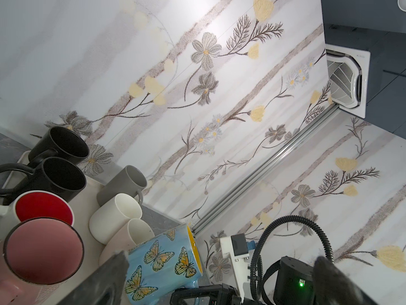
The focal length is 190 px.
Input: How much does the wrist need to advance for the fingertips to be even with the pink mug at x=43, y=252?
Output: 11.5 cm
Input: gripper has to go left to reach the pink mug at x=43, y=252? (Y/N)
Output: Y
